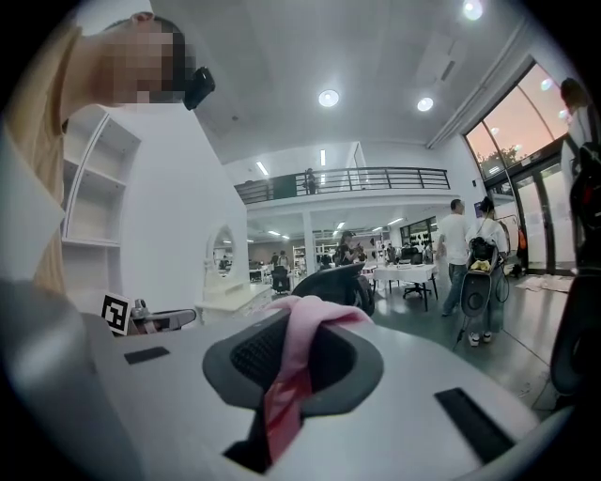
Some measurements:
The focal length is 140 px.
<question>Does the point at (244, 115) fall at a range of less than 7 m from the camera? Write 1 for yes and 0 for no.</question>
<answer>1</answer>
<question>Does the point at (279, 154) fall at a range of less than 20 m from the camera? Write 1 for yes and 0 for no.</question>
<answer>1</answer>
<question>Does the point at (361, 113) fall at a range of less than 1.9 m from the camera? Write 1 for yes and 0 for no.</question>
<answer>0</answer>
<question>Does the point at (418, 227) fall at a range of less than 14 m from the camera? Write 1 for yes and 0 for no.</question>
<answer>1</answer>
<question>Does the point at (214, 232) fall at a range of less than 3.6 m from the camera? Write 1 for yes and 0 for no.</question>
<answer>1</answer>
